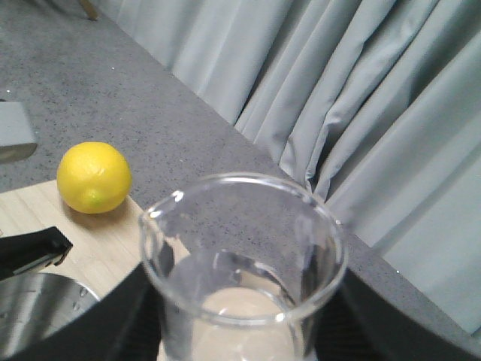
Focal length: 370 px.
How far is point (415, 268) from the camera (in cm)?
60.6
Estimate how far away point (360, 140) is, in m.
0.58
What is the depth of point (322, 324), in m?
0.10
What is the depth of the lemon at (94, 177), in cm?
35.4
